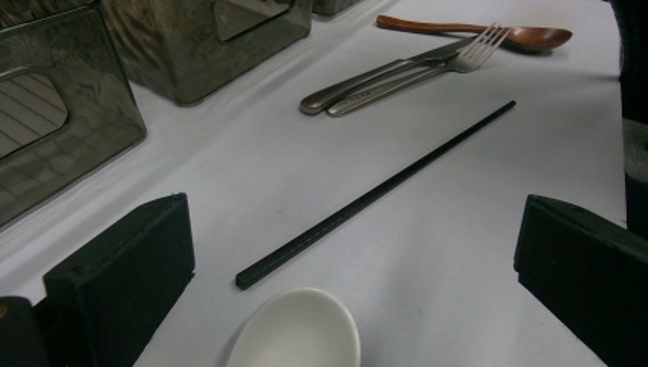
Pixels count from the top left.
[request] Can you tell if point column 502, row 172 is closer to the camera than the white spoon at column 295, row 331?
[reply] no
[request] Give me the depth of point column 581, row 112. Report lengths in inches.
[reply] 10.1 in
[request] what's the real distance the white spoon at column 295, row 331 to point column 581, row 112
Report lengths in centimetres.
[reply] 27.3 cm
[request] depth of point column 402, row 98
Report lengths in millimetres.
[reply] 247 mm
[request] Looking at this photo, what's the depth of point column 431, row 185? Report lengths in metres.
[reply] 0.191 m
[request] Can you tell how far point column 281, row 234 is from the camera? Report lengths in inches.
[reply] 6.3 in
